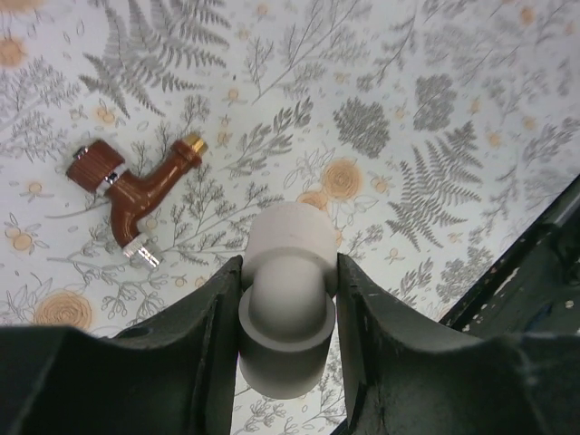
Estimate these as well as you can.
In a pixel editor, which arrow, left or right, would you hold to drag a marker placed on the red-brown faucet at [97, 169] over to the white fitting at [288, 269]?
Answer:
Right
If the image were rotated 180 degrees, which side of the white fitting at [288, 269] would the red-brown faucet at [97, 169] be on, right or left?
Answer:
Right
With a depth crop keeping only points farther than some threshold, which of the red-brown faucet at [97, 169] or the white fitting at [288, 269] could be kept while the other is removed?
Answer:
The red-brown faucet
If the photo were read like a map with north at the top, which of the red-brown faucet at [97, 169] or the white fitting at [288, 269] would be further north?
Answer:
The red-brown faucet
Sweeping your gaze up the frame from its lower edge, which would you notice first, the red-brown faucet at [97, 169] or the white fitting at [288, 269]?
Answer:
The white fitting
